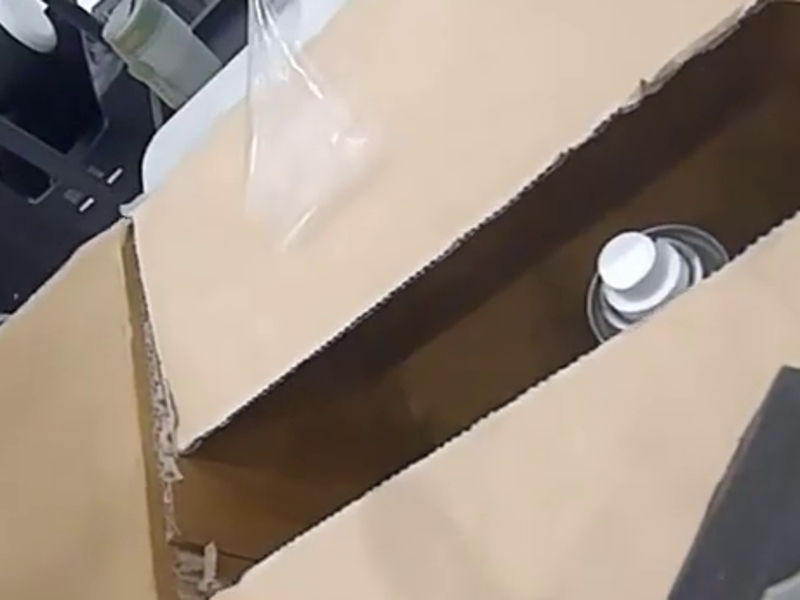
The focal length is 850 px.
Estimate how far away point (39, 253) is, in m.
0.96
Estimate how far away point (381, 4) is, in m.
0.29
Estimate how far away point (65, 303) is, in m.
0.34
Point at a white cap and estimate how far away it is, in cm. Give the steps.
Pixel: (640, 268)
Edge pixels: (603, 287), (681, 248)
Apparent size = √((681 - 603)² + (287 - 248)²) = 87 px
True size ≈ 2.4 cm
Distance from the camera = focal length × true size / apparent size = 850 × 2.4 / 87 = 23.4 cm
